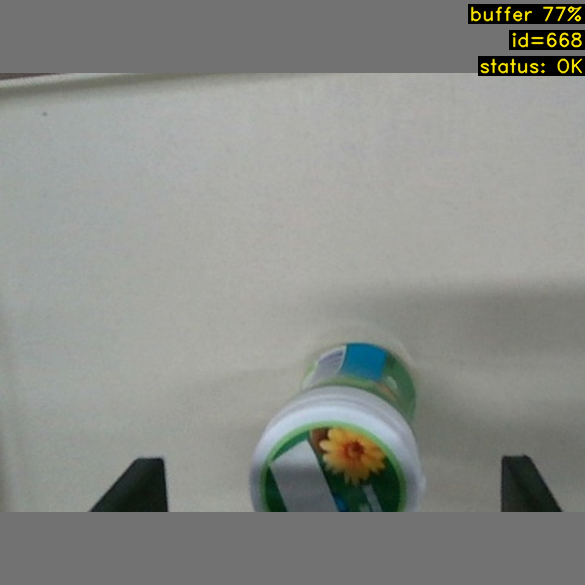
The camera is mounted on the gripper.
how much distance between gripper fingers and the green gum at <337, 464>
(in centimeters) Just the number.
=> 2.3
